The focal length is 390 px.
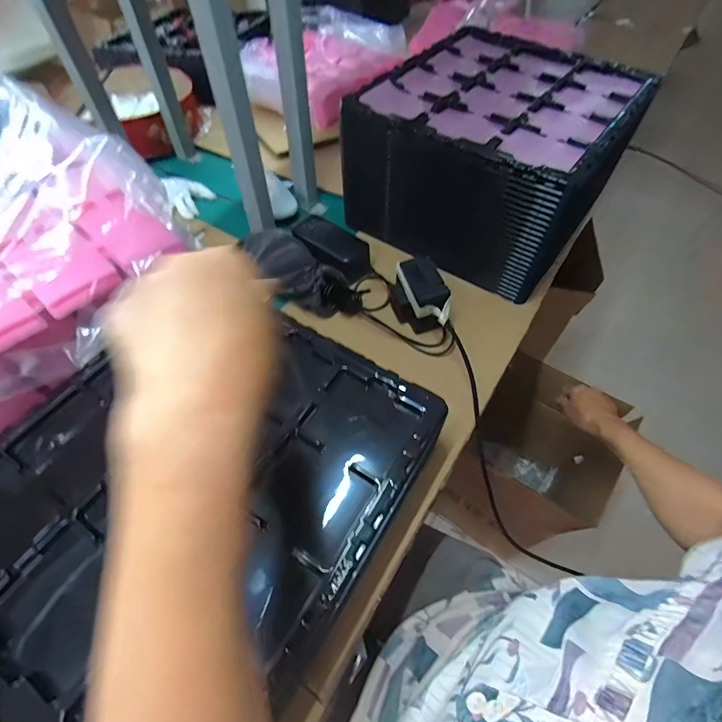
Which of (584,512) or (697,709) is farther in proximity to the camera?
(584,512)

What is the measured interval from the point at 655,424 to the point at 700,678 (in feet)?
4.908

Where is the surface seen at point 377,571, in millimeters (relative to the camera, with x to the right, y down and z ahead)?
(16, 213, 391)

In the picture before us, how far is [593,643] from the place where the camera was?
0.235m

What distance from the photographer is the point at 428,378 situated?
1.698 ft

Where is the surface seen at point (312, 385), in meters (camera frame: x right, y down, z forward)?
(-0.051, 0.026, 0.400)

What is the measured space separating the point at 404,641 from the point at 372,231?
0.573 metres

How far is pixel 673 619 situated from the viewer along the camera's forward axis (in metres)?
0.232

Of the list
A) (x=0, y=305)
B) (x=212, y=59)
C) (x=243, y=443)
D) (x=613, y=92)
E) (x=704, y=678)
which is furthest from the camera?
(x=613, y=92)

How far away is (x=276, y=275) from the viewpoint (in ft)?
1.807

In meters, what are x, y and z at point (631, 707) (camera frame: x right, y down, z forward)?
(0.132, 0.169, 0.188)

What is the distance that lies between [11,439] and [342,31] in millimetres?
1088

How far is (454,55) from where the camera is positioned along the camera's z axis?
0.618 meters

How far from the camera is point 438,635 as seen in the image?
15.43 inches

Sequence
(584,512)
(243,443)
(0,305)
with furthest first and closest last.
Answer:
(584,512), (0,305), (243,443)

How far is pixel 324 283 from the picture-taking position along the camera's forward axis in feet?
1.713

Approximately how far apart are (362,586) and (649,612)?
237 mm

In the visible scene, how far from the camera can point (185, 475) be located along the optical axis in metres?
0.150

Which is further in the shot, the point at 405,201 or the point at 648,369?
the point at 648,369

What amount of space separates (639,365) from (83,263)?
160.4 centimetres

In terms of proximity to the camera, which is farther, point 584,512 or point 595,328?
point 595,328

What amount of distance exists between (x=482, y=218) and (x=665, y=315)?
1.090 m

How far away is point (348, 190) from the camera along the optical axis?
63.0cm
